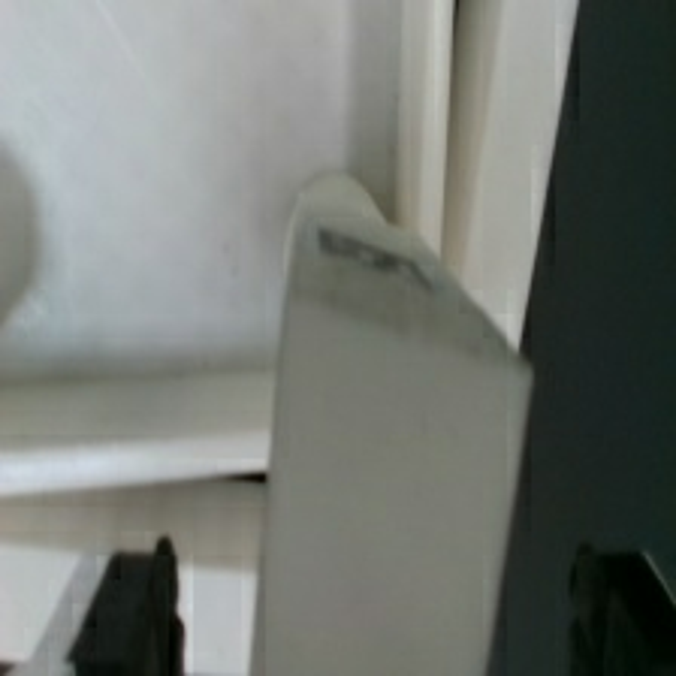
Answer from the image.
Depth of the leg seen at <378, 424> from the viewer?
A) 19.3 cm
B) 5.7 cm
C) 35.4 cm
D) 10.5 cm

B)

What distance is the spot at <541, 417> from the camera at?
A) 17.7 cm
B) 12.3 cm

A)

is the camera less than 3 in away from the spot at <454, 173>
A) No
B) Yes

A)

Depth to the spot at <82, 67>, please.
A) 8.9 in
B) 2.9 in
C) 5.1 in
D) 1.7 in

C)

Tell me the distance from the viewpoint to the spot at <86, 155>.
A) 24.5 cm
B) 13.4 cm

B)

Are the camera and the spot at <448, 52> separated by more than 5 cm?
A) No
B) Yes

B)

